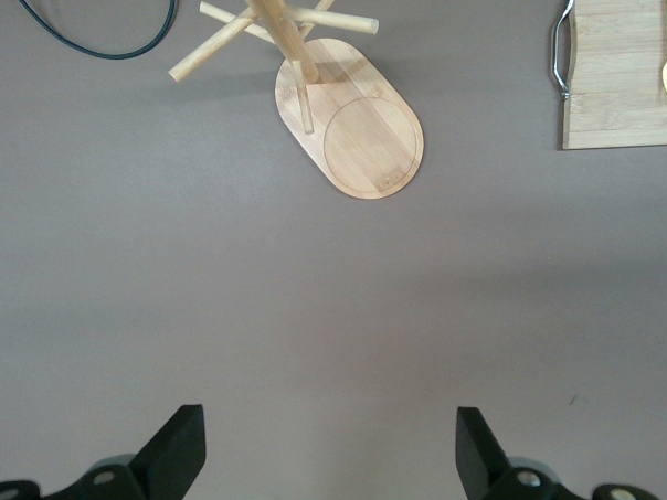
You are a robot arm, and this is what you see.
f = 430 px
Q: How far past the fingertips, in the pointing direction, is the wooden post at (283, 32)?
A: 21.1 centimeters
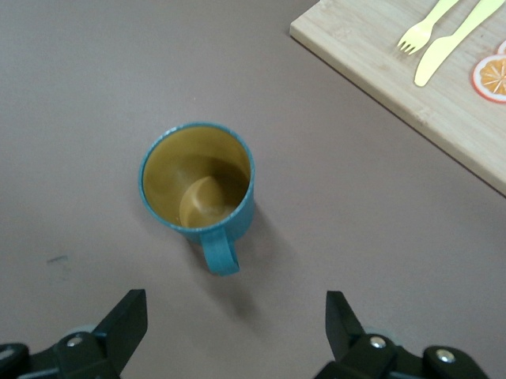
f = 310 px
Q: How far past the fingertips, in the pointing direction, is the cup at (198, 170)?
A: 13.9 centimeters
